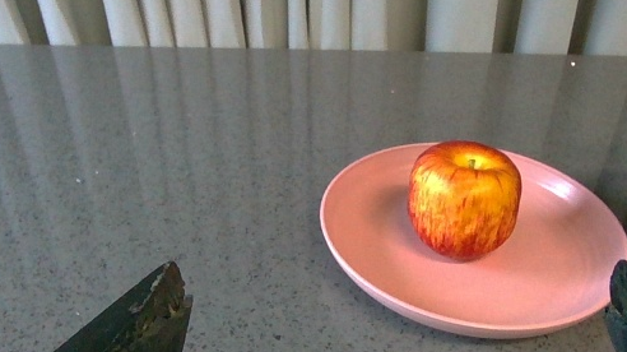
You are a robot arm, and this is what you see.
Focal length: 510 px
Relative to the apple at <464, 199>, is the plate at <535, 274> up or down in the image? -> Down.
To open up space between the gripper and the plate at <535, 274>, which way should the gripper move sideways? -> Left.
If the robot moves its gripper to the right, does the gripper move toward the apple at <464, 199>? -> Yep.
